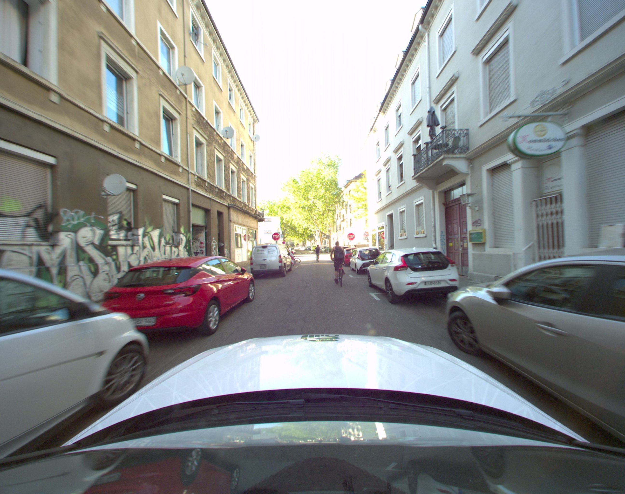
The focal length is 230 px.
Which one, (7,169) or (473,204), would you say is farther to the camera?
(473,204)

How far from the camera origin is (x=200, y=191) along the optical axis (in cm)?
1236

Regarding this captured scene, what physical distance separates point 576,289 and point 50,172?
9.64 metres

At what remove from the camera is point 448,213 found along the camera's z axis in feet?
35.0

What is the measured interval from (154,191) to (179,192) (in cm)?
167

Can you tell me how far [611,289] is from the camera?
65.7 inches

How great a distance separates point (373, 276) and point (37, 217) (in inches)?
356

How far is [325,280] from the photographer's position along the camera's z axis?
34.7 feet

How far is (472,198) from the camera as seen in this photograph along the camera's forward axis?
8.10 metres

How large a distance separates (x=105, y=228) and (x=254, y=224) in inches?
623

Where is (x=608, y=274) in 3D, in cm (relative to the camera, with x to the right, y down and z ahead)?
(221, 22, 177)

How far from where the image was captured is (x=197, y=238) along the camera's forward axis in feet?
44.8

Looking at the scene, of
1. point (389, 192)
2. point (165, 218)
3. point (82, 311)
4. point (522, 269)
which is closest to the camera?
point (82, 311)

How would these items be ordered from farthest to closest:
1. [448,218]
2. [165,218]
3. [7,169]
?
[448,218] → [165,218] → [7,169]

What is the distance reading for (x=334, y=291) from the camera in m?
7.87

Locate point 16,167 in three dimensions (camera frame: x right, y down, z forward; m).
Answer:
(-6.53, -1.68, 5.09)

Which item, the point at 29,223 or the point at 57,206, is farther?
the point at 57,206

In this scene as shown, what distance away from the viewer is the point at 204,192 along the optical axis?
42.2ft

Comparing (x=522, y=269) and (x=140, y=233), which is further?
(x=140, y=233)

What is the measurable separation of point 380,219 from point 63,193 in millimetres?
19345

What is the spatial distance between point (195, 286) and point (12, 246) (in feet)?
14.0

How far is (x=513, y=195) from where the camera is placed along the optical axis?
6682 millimetres

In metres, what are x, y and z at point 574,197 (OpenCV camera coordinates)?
(5.67, -1.04, 5.14)
